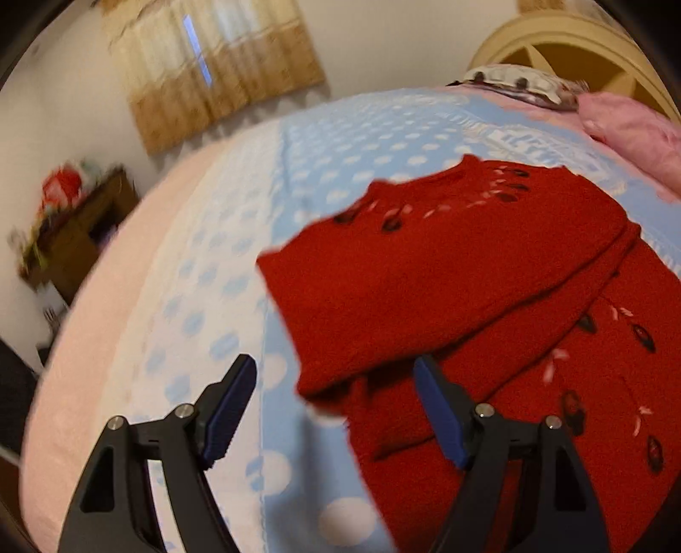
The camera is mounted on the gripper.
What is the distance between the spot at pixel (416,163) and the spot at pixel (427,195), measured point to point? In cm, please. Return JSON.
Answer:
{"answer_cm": 10.3}
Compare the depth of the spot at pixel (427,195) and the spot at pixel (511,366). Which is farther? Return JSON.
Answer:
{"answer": "spot at pixel (427,195)"}
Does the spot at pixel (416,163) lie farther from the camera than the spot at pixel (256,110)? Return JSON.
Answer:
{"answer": false}
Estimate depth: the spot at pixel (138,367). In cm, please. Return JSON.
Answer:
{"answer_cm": 20.0}
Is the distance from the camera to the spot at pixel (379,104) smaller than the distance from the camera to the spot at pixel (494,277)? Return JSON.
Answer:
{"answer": false}
